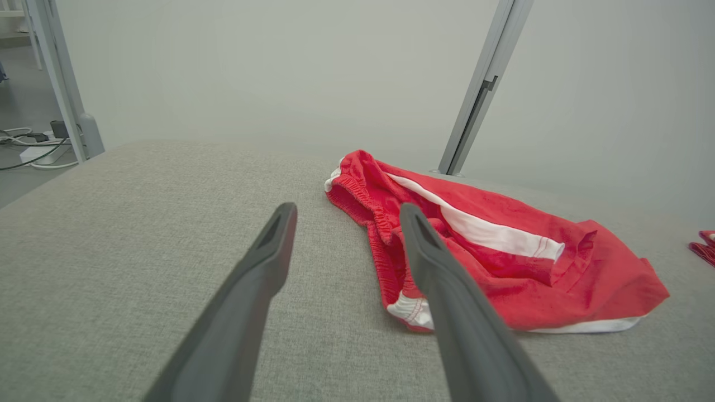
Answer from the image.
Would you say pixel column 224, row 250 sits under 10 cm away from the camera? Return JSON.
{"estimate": false}
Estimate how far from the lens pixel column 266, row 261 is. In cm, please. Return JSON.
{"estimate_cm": 7.7}
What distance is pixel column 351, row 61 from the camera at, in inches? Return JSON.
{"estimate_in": 24.9}
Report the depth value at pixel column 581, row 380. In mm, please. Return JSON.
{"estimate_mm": 186}
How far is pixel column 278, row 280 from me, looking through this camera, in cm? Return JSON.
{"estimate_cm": 8.1}
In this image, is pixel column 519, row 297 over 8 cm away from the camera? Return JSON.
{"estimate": true}
